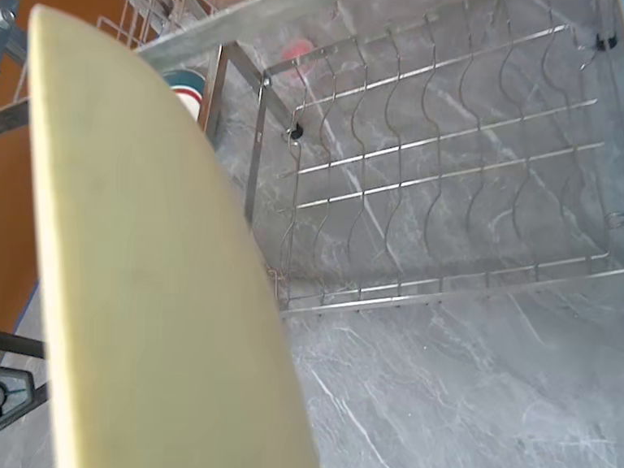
How far off is the spot at (x=493, y=272) from whoever took this picture in mm? Reply in plain English.
Around 449 millimeters.

Guess how far the spot at (x=105, y=46) is from the lens. In mm, please. Reply in plain English.
Somewhere near 85 millimeters.

How long would a straight line from the spot at (x=311, y=375) to the spot at (x=105, y=46) be in mm? Reply in plain English.
About 428 millimeters.

Could you work out the distance between the spot at (x=465, y=57) and the spot at (x=561, y=379) in mm? Reply in plain English.
Estimated: 304 millimeters.

Does the spot at (x=406, y=49) or the spot at (x=561, y=379) sit farther from the camera? Reply in plain English.
It's the spot at (x=406, y=49).

How far from the camera would you say the spot at (x=465, y=57) is in mm? Reply in plain English.
The depth is 550 millimeters.

In three-dimensional space, how far apart are the spot at (x=272, y=214) and the spot at (x=493, y=272) in mm? Reply in plain English.
240 millimeters or so.

